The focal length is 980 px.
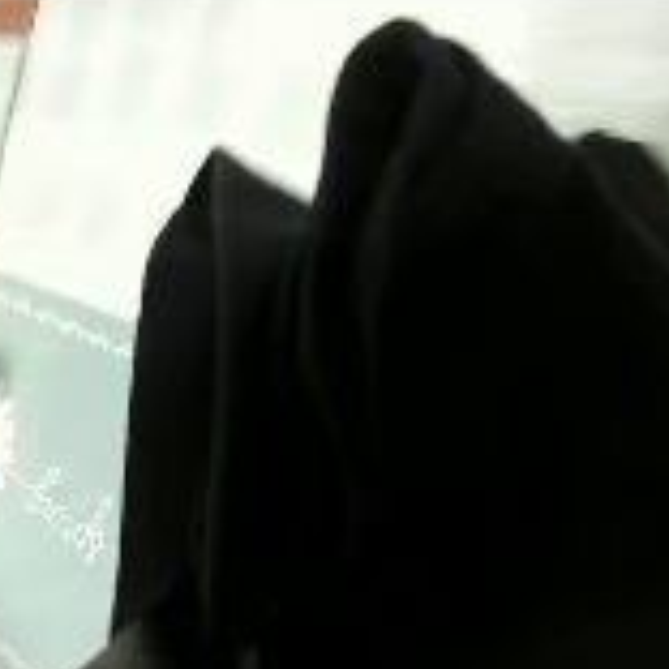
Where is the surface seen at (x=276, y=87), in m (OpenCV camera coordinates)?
(-0.032, -0.136, 0.552)

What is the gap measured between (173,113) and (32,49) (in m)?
0.215

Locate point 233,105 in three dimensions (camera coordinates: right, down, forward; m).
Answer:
(-0.059, -0.133, 0.576)

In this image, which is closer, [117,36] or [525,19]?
[525,19]

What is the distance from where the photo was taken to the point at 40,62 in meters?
0.747

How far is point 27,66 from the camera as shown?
762mm

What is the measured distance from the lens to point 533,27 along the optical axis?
1.455 ft

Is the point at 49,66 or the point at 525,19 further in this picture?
the point at 49,66

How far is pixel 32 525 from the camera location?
0.665 m

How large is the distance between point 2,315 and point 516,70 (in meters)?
0.453

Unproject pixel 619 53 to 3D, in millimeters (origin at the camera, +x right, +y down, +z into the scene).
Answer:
(111, -110, 414)

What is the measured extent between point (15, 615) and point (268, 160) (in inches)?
14.47

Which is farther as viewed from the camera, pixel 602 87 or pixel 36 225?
pixel 36 225

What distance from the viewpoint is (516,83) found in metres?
0.442

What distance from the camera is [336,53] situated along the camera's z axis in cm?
52.4

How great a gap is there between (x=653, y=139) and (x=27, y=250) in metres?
0.477

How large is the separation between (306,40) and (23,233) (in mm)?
300

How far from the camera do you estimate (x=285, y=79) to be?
0.548m

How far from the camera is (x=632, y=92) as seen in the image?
0.407 metres

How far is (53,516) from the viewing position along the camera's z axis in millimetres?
648

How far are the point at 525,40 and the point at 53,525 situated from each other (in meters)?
0.423
